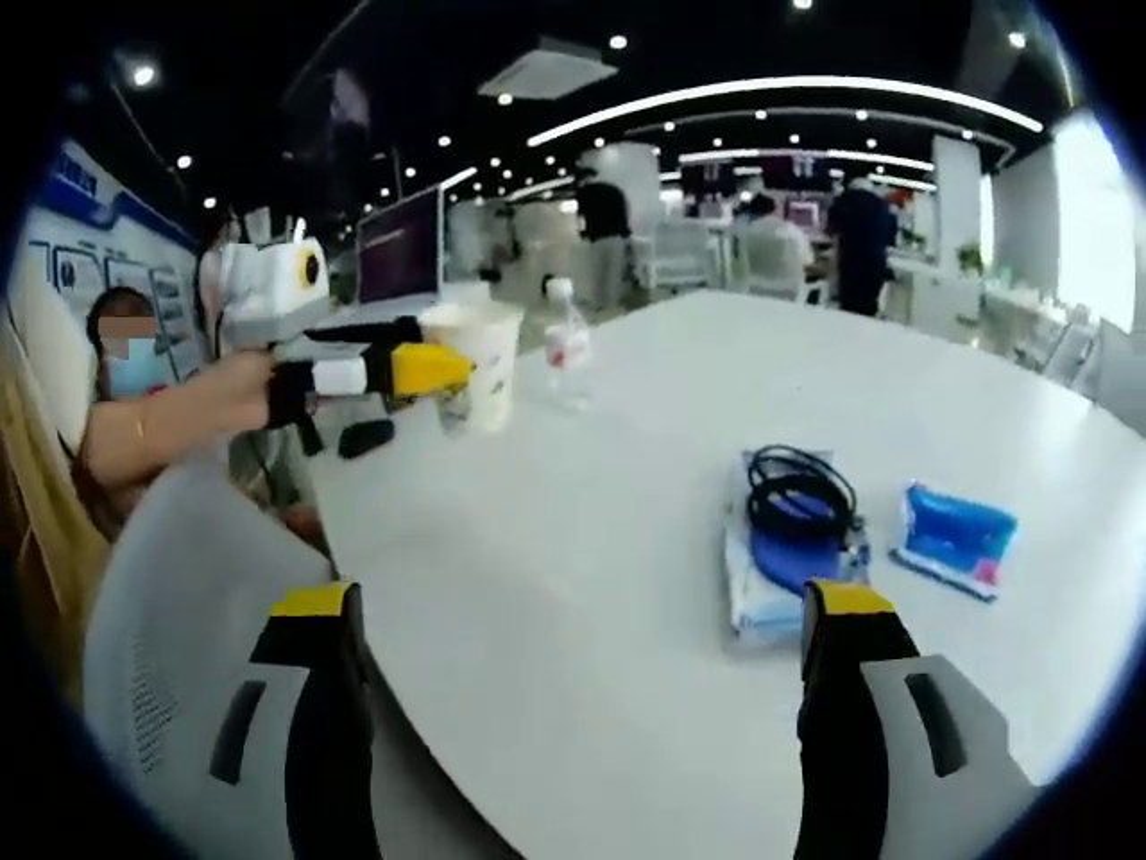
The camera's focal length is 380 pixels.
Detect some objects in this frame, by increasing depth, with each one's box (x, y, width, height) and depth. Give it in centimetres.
blue white tissue pack: [723, 452, 144, 198]; 21.0 cm
white paper cup: [419, 301, 106, 134]; 21.7 cm
black coiled cable: [747, 444, 109, 104]; 30.4 cm
clear plastic bottle: [544, 278, 49, 134]; 47.7 cm
black computer mouse: [338, 419, 58, 41]; 48.9 cm
black monitor: [356, 186, 86, 119]; 67.2 cm
white chair: [734, 224, 95, 81]; 202.7 cm
white chair: [650, 219, 70, 71]; 272.6 cm

